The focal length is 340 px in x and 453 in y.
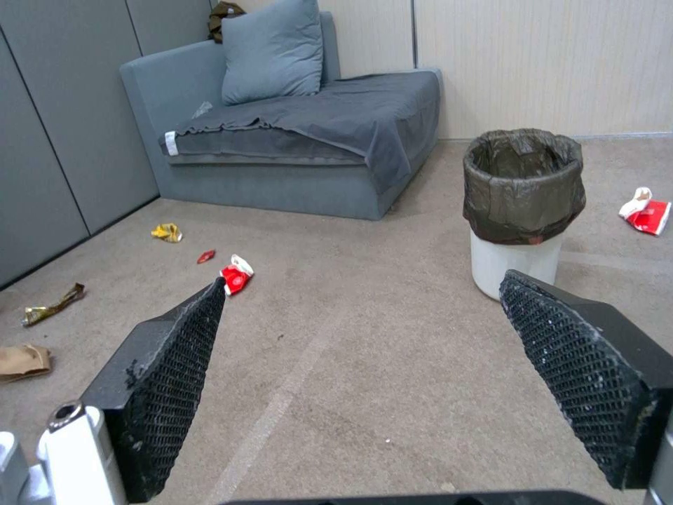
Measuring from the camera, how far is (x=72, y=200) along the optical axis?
160.8 cm

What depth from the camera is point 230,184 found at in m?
1.570

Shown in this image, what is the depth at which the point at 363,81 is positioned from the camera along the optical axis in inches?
65.53

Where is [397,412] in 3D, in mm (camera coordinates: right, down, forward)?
(123, 228, 670)

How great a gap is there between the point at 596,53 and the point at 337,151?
43.05 inches

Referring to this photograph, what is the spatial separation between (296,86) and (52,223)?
1.213m

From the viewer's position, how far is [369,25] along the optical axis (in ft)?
5.695

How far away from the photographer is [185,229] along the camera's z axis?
150.6 cm

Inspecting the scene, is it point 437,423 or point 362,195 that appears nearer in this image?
point 437,423

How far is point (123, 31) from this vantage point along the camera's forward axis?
1.703 m

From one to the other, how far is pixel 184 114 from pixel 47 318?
0.995 m

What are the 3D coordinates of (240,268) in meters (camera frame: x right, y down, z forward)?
(-0.298, 0.029, 1.094)

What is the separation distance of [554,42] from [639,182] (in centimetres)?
56.5

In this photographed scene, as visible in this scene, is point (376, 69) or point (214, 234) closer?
point (214, 234)

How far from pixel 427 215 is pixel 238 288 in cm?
67.4

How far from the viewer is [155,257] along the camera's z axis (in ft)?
4.500

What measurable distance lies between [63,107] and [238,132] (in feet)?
2.804

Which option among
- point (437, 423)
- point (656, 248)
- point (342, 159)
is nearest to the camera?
point (437, 423)

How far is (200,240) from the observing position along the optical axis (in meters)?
1.404

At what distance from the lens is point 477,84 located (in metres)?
1.596

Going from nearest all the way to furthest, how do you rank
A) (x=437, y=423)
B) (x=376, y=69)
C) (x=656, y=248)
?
(x=437, y=423), (x=656, y=248), (x=376, y=69)

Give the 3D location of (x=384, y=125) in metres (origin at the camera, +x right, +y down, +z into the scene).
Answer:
(0.161, -0.319, 1.105)

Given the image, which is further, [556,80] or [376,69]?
[376,69]
